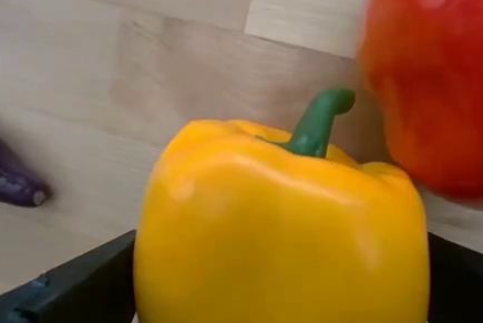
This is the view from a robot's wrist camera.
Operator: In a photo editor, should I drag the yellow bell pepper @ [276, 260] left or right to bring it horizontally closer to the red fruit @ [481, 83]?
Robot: right
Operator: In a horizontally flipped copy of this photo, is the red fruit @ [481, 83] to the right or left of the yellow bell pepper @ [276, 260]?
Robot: left
